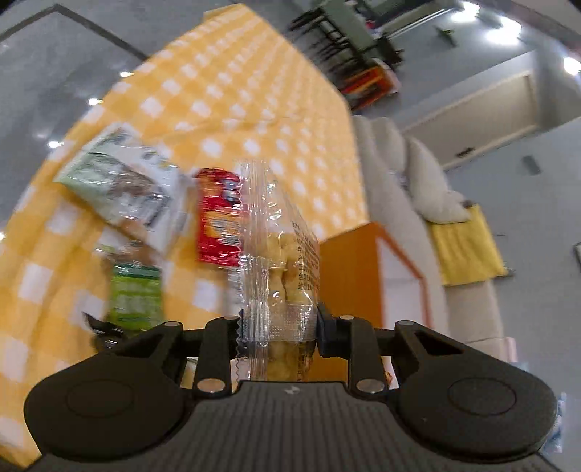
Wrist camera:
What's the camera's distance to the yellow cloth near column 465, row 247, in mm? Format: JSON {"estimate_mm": 1146}
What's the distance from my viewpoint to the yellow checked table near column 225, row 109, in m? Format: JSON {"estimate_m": 0.382}
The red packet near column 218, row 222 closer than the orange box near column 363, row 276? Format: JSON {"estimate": true}
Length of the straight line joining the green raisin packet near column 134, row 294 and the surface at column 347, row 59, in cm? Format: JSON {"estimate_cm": 365.3}
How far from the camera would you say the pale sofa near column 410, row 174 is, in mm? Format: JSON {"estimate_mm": 1186}
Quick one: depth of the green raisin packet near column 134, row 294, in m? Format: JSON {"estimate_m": 0.176}
